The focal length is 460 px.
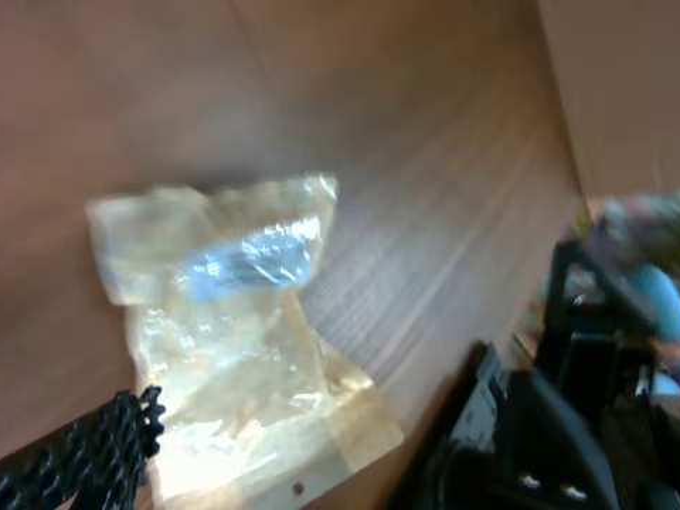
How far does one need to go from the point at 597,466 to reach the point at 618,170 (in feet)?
2.133

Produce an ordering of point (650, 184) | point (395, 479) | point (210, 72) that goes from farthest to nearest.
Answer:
point (650, 184)
point (395, 479)
point (210, 72)

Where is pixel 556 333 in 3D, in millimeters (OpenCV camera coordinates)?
(140, 51, 287)

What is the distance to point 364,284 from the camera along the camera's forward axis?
39.2cm

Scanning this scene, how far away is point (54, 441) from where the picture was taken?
76mm

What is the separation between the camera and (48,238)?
0.241 m

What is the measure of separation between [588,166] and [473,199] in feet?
1.108

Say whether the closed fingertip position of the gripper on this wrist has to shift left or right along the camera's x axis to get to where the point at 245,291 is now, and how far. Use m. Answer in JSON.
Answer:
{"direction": "left", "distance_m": 0.062}

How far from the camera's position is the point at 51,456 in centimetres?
7.3

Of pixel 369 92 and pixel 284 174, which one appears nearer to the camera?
pixel 284 174

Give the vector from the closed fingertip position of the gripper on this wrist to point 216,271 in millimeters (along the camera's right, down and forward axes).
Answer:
(-76, -25, 169)

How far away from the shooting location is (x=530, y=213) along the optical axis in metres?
0.605

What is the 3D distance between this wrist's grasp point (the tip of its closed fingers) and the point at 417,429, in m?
0.386

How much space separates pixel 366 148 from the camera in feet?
1.274

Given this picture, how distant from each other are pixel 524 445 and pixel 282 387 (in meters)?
0.153

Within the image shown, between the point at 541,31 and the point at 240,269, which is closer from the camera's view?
the point at 240,269

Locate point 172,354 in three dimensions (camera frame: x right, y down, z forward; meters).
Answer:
(-0.092, 0.055, 0.262)

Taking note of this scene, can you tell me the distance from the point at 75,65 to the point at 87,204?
0.232ft

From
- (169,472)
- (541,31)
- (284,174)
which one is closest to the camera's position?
(169,472)

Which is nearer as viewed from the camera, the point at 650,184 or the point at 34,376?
the point at 34,376

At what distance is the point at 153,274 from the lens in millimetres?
252

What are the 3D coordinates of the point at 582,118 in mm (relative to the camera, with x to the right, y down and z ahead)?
(373, -210, 674)

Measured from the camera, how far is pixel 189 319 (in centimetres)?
26.3

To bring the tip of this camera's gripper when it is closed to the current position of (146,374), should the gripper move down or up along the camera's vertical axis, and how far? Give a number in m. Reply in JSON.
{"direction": "down", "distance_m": 0.031}

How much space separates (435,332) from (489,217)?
16.1cm

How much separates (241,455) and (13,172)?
19.5 cm

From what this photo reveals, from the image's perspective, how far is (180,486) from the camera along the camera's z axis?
0.265 metres
